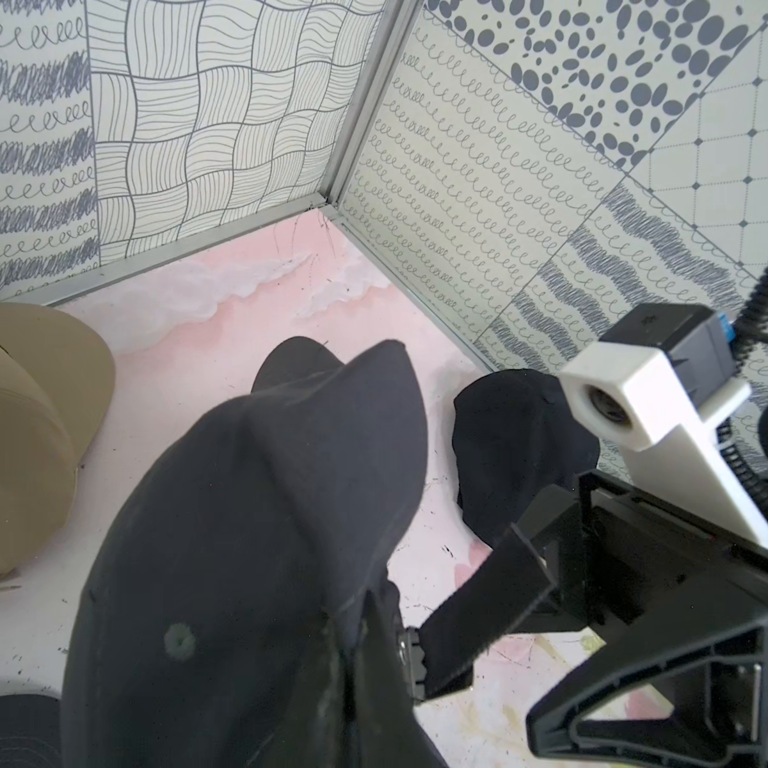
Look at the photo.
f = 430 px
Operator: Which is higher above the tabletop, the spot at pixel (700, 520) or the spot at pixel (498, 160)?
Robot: spot at pixel (700, 520)
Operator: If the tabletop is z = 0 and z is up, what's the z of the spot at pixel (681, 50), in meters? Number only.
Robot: 0.36
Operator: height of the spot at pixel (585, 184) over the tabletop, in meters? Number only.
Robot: 0.22
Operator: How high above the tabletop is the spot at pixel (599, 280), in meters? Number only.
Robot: 0.15
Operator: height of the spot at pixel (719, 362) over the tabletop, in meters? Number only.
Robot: 0.32
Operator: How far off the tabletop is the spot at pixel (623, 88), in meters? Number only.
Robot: 0.31
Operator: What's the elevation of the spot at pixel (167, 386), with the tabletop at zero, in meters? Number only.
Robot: 0.00
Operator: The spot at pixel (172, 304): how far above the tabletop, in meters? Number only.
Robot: 0.00
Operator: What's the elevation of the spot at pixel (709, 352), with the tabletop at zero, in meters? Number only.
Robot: 0.32
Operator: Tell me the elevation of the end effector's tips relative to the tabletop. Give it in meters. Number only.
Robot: 0.28
